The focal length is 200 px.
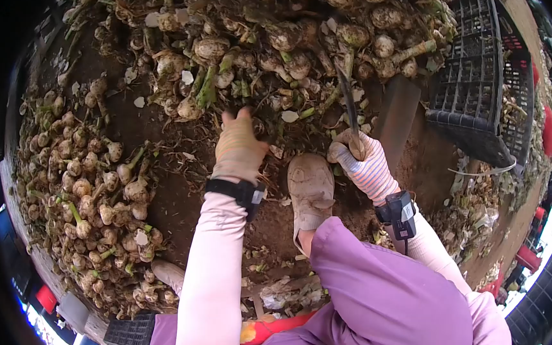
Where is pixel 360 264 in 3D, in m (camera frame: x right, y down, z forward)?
(0.101, 0.112, 0.206)

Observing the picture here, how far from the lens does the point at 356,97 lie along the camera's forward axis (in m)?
0.35

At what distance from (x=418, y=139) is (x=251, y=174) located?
0.41 meters

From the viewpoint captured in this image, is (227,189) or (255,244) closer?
(227,189)

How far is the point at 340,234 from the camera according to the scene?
0.828ft

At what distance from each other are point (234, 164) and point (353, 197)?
0.30m

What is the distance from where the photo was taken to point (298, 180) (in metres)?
0.38

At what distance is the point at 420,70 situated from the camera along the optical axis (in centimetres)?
33.3

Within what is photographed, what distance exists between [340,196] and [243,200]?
26.2 centimetres

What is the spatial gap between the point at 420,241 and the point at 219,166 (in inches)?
12.92

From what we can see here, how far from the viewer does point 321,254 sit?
0.932 feet

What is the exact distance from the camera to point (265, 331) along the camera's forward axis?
34.2 centimetres

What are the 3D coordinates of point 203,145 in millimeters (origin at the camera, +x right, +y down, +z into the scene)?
(-155, -57, 400)

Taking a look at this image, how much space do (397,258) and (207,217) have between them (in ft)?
0.80

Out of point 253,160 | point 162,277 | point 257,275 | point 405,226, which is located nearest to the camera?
point 405,226

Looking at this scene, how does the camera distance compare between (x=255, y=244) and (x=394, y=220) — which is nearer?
(x=394, y=220)

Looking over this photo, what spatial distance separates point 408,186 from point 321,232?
315 millimetres

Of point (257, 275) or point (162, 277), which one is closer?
point (162, 277)

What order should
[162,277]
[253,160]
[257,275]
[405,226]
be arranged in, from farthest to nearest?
[257,275] → [162,277] → [253,160] → [405,226]

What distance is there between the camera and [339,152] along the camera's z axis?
0.27 meters

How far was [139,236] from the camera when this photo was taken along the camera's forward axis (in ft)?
1.22

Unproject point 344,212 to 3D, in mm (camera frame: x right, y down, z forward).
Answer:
(165, 99, 453)

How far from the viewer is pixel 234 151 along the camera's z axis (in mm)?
287
